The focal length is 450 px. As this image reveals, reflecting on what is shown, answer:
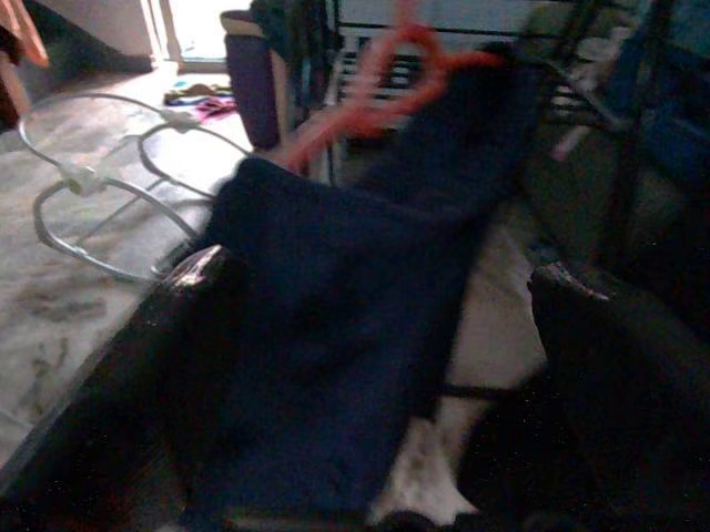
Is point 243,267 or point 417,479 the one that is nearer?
point 243,267

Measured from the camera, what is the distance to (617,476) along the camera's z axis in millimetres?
73

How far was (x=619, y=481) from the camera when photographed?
0.236 ft

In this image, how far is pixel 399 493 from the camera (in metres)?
0.779

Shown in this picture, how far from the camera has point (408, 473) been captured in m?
0.806

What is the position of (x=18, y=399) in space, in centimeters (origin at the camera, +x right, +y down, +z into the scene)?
(-65.2, 26.8, 87.4)

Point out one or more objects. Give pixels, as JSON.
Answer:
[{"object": "orange hanger", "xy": [391, 69]}, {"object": "dark navy garment", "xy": [355, 288]}]

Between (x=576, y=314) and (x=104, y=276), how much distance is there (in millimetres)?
1245

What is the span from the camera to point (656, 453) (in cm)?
6.4

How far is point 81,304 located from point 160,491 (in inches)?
46.14

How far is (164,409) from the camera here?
2.51 inches

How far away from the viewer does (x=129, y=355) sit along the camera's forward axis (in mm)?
60

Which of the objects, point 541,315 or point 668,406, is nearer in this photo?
point 668,406

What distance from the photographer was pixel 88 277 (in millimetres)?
1126

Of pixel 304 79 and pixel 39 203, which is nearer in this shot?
pixel 304 79

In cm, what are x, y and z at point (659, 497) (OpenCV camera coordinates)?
(4.3, 3.3, 6.4)

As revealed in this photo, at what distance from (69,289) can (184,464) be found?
1220 millimetres
